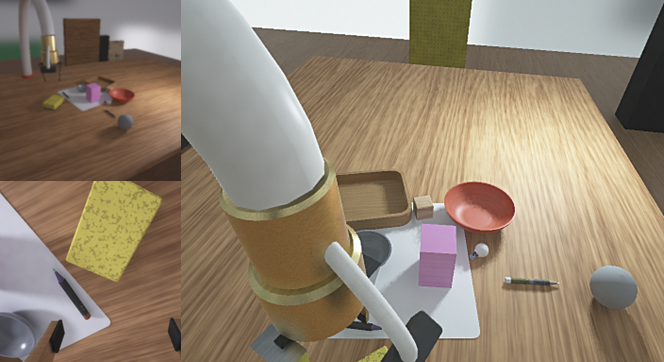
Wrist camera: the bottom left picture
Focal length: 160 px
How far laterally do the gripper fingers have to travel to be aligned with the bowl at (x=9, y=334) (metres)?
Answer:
From here, 0.184 metres to the left.
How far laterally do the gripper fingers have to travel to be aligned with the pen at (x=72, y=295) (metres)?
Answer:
From here, 0.061 metres to the left.
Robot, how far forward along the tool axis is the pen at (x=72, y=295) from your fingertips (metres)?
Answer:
0.108 metres more.
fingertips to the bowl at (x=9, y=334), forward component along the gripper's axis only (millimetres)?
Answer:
Roughly 114 millimetres.
